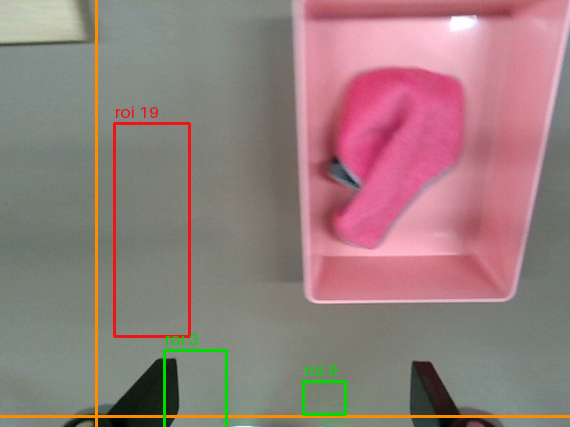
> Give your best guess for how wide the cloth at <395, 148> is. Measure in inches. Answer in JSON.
{"result_in": 5.8}
